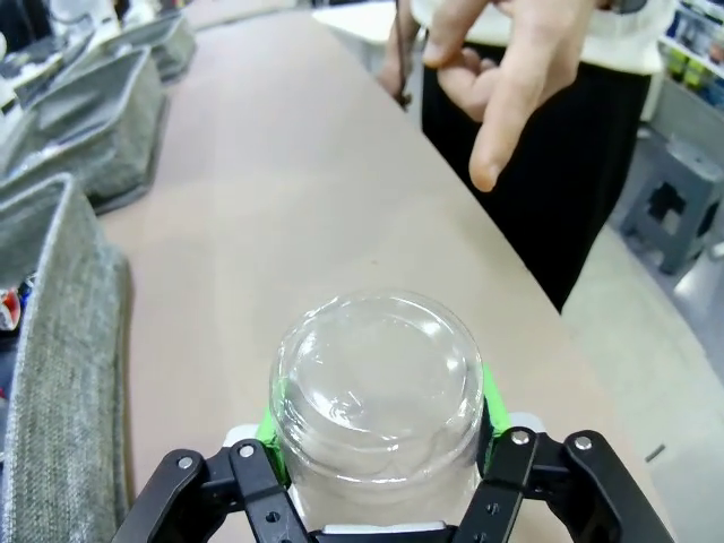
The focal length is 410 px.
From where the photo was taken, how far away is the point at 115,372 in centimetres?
21.5

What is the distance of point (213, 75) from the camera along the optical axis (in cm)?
58.8

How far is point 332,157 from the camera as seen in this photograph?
14.43 inches

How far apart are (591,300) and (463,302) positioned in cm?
132.9

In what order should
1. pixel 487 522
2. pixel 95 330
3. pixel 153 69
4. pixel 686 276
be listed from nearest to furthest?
1. pixel 487 522
2. pixel 95 330
3. pixel 153 69
4. pixel 686 276

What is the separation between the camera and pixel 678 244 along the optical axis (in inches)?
52.67

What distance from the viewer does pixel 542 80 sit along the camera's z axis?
0.17 m

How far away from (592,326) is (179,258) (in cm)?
134.4

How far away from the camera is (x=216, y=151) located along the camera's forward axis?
0.40 m

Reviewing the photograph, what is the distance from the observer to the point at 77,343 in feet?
0.60

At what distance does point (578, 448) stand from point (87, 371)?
22.1 cm

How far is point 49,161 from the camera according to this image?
29.1 cm

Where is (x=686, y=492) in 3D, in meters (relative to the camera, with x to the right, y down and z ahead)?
(0.950, 0.615, 0.810)

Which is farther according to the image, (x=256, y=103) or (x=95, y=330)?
(x=256, y=103)

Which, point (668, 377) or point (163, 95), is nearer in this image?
point (163, 95)

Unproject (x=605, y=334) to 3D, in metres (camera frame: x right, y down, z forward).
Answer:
(0.830, 0.178, 1.225)

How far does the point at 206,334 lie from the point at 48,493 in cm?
14.3
